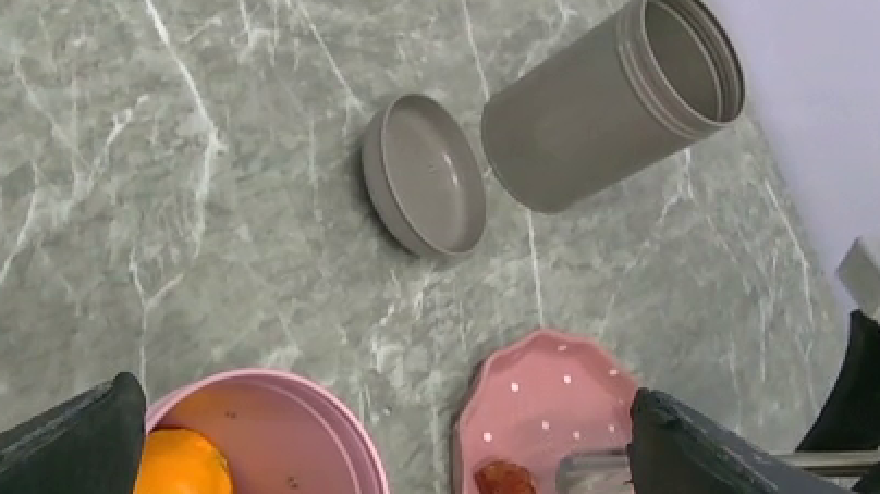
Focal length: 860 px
How far left or right should I steer the arm to line up with the grey container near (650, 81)? Answer: Right: 14.4 cm.
I need the approach-axis distance from the fingertips to the grey container. Answer: Approximately 36.0 cm.
